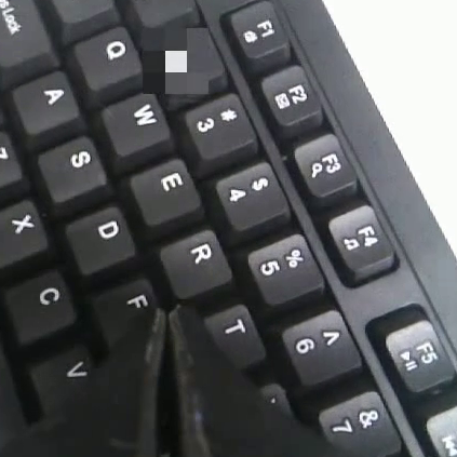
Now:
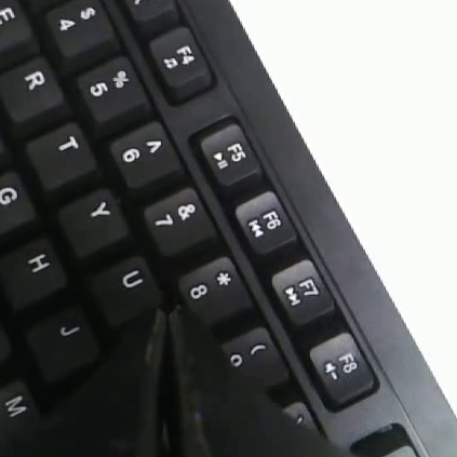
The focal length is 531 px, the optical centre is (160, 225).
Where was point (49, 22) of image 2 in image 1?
[218, 191]
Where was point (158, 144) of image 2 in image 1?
[335, 334]
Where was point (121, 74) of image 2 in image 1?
[295, 252]
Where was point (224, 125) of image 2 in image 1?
[409, 317]
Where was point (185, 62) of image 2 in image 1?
[367, 243]
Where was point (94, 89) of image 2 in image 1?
[265, 267]
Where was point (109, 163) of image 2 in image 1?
[278, 350]
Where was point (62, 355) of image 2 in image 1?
out of view
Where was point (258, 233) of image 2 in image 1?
[452, 451]
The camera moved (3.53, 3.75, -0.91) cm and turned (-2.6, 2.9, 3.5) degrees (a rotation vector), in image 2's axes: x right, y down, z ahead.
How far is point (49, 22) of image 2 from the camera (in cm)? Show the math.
Same point in image 1: (218, 191)
Lens distortion: small
Without the rotation = (218, 191) rotated by (2.6, -2.9, -3.5) degrees = (188, 164)
Parallax in y = 164 - 22 = 142 px
Pixels from centre = 164 - 225 = -61 px
Depth = (focal length * move down - pixels from centre * move ahead) / parallax = (531 * 3.75 - (-61) * (-0.91)) / 142 = (1991.25 - 55.51) / 142 = 1935.74 / 142 = 13.6 cm
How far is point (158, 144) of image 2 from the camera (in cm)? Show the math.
Same point in image 1: (335, 334)
Lens distortion: small
Without the rotation = (335, 334) rotated by (2.6, -2.9, -3.5) degrees = (310, 298)
Parallax in y = 298 - 144 = 154 px
Pixels from centre = 298 - 225 = 73 px
Depth = (focal length * move down - pixels from centre * move ahead) / parallax = (531 * 3.75 - 73 * (-0.91)) / 154 = (1991.25 - (-66.43)) / 154 = 2057.68 / 154 = 13.4 cm
